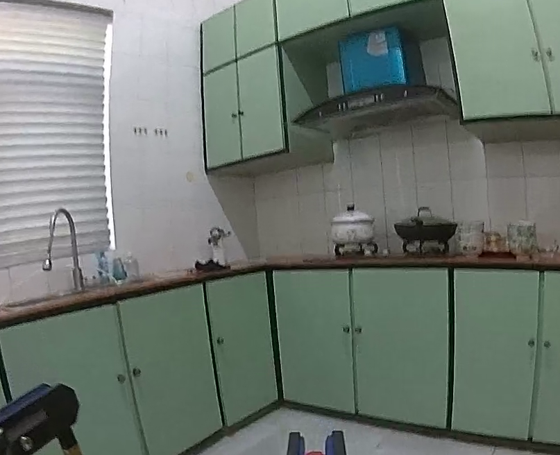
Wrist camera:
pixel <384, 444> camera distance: 63.3 in
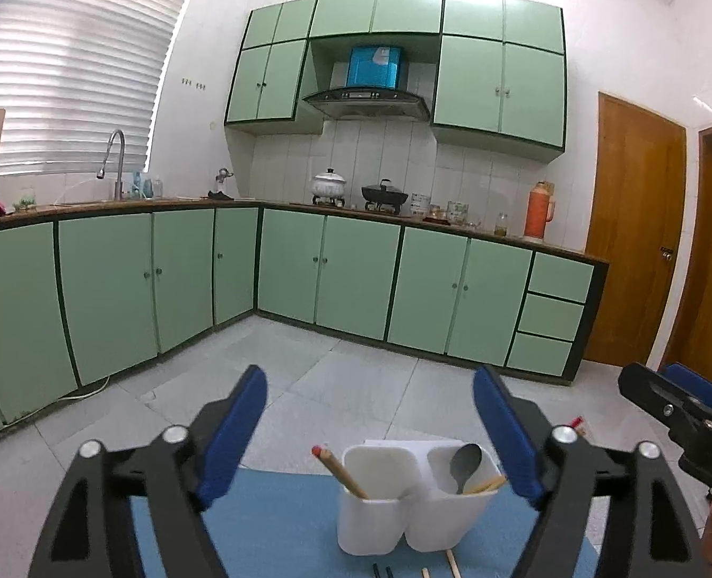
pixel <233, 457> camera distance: 3.6 in
